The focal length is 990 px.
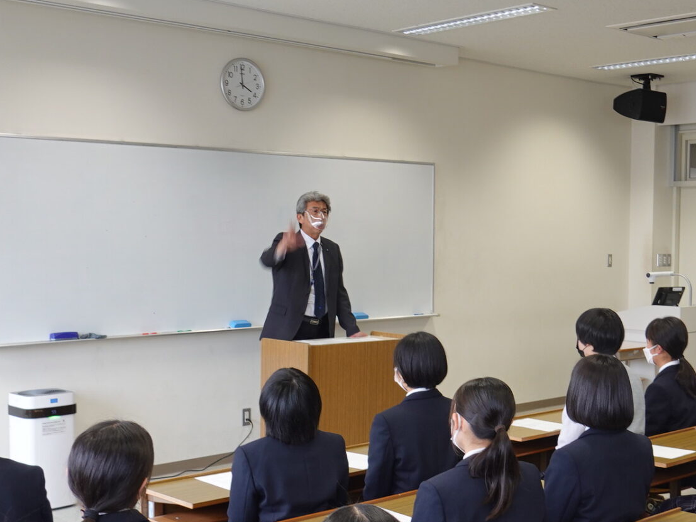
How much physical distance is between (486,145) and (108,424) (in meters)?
6.44

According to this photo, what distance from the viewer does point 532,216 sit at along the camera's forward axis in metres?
8.82

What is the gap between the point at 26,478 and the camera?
115 inches

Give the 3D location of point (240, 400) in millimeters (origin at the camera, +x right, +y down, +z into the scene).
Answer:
(-740, 978, 6985)

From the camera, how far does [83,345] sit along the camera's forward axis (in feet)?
20.7

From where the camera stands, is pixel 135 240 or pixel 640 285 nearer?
pixel 135 240

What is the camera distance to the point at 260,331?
6991mm

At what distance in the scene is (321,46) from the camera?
7.18m

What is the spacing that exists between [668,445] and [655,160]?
573 centimetres

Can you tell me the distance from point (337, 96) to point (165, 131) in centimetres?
144

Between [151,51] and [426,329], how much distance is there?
309 cm

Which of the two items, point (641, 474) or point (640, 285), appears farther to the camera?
point (640, 285)

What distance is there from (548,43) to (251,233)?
2712 mm

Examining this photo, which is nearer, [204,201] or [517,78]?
[204,201]

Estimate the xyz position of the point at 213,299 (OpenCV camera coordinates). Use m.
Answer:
(-0.90, 0.27, 6.80)

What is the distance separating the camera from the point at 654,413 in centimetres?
483

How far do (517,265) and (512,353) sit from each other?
790 millimetres

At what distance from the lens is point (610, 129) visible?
9479 mm

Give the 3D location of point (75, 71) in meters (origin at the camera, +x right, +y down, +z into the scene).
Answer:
(-1.63, -1.14, 6.23)

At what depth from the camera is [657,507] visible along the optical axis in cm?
447

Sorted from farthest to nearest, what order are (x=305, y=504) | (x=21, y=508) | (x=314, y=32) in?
(x=314, y=32)
(x=305, y=504)
(x=21, y=508)

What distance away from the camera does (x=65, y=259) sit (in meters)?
6.18

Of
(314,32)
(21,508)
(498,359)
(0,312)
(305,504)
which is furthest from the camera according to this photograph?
(498,359)
